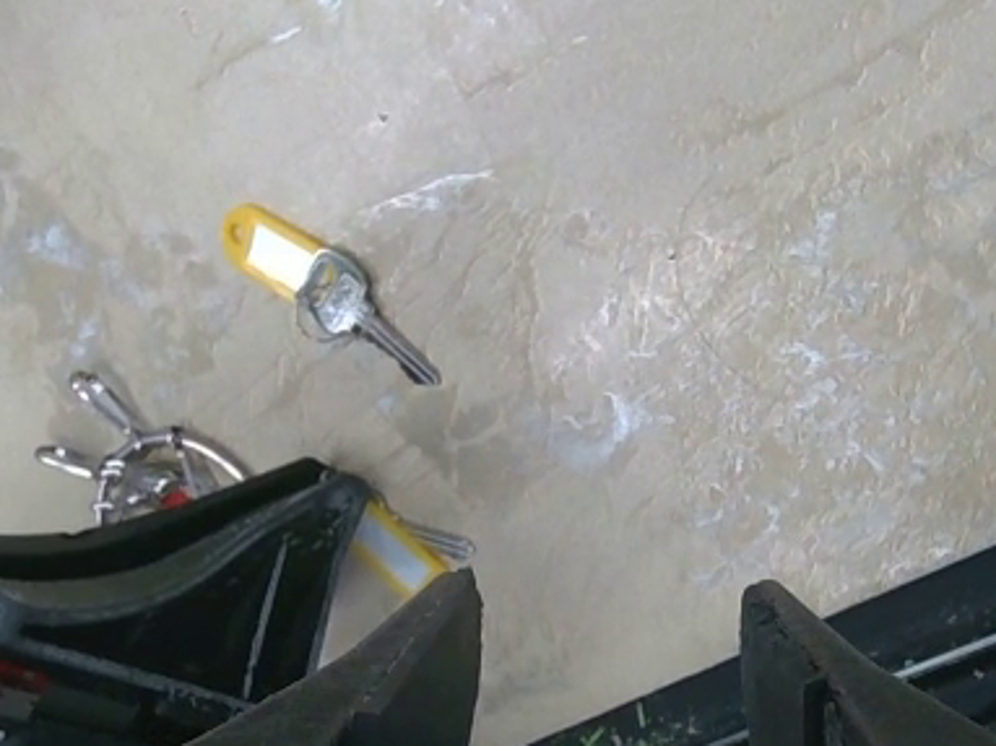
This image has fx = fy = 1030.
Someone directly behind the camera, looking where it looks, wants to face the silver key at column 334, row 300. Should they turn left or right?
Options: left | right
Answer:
left
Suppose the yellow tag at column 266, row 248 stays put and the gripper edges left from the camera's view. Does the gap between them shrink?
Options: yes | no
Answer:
yes
